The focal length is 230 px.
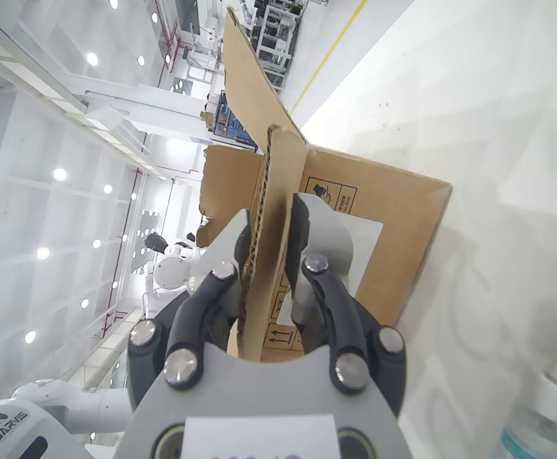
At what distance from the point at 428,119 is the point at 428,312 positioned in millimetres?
219

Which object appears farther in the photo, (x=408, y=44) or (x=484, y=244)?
(x=408, y=44)

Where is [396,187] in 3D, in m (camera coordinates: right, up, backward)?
(0.105, 0.037, -0.202)

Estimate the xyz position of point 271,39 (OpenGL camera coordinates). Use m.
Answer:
(-0.163, 3.949, -4.345)

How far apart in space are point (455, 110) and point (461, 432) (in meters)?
0.298

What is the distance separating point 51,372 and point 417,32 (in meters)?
8.258

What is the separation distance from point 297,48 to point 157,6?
16.658 ft

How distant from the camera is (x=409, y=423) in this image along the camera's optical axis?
227mm

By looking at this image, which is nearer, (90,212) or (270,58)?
(270,58)

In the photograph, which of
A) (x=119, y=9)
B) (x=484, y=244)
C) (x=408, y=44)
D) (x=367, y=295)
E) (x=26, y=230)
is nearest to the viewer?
(x=484, y=244)

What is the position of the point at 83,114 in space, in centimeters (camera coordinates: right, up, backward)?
(-391.5, 227.7, -407.1)

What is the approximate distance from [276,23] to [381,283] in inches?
236.59

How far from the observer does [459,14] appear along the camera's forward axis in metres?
0.222

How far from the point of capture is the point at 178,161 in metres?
7.472

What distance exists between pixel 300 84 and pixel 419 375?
397.2 centimetres

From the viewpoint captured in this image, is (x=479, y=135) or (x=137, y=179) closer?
(x=479, y=135)

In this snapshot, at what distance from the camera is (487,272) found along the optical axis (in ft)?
0.594

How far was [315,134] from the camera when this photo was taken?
0.644 metres

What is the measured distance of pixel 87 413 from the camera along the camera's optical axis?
0.437 m

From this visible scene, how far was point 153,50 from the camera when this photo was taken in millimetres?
6058

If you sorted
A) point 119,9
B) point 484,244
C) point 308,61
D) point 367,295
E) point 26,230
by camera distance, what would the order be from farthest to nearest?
point 119,9 → point 26,230 → point 308,61 → point 367,295 → point 484,244

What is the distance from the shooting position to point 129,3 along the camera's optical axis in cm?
470.1

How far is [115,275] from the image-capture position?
7.220 metres
